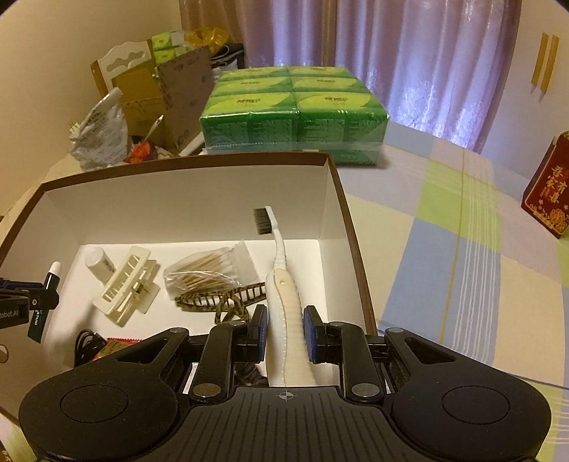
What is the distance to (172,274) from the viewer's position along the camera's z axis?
0.246 metres

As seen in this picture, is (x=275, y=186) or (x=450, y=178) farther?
(x=450, y=178)

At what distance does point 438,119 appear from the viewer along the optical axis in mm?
1149

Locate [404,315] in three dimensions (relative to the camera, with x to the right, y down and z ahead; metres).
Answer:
(0.121, 0.083, 0.244)

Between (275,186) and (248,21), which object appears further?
(248,21)

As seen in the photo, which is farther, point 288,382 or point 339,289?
point 339,289

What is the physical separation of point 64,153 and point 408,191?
1.625 meters

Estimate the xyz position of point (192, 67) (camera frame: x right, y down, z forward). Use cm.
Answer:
(-38.8, -70.2, 95.7)

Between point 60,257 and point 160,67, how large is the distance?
83.4cm

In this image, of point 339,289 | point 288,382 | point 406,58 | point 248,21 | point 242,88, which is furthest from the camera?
point 248,21

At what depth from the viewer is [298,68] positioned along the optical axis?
0.472 meters

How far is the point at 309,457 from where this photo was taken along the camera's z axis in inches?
1.40

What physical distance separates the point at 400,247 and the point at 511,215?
0.253m

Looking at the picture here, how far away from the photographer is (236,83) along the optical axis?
411 mm

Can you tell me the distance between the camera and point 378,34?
97.8cm

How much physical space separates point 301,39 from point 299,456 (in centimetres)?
147.0

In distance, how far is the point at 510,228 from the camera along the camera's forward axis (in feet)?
1.043

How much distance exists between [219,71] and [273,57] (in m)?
0.323

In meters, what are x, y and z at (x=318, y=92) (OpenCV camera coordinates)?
(0.052, -0.213, 0.377)

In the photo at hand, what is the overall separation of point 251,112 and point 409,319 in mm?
311

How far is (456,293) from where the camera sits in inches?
10.05

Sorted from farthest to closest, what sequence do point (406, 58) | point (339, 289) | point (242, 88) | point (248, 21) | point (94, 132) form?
point (248, 21)
point (406, 58)
point (94, 132)
point (242, 88)
point (339, 289)

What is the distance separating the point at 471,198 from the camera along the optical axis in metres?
0.362
